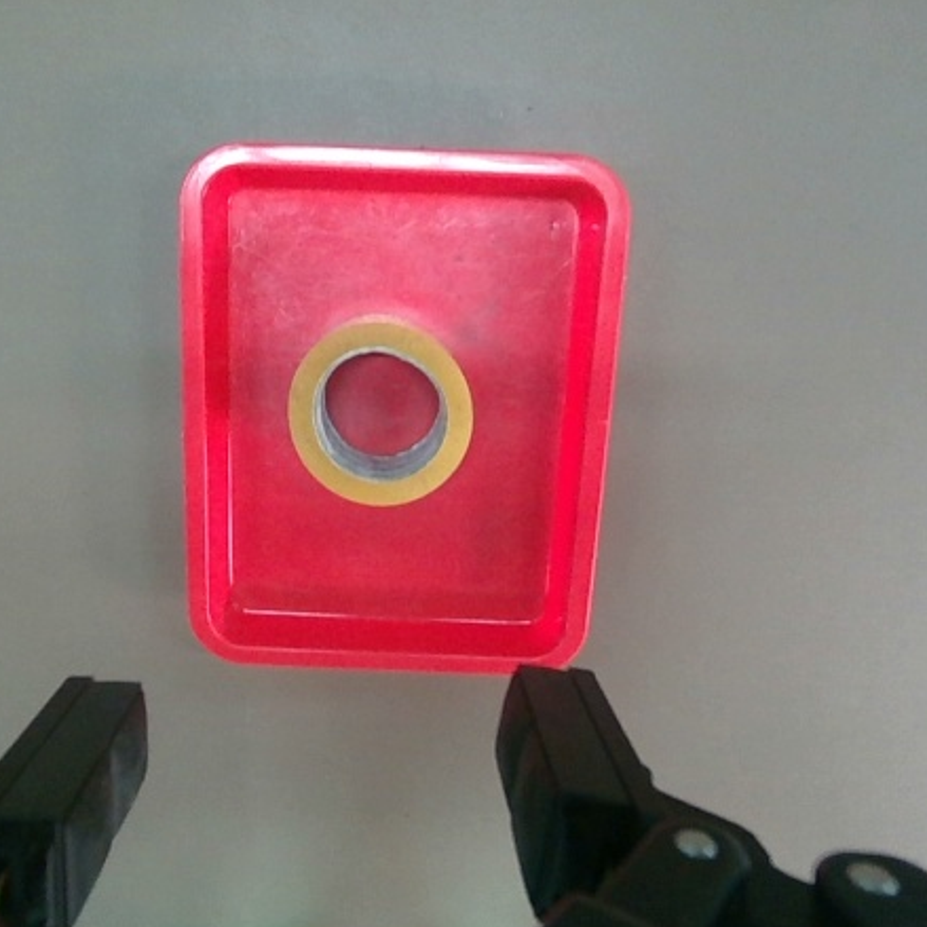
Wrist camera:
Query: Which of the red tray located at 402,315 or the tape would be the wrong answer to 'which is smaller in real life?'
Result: the red tray
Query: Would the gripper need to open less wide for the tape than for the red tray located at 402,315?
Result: yes
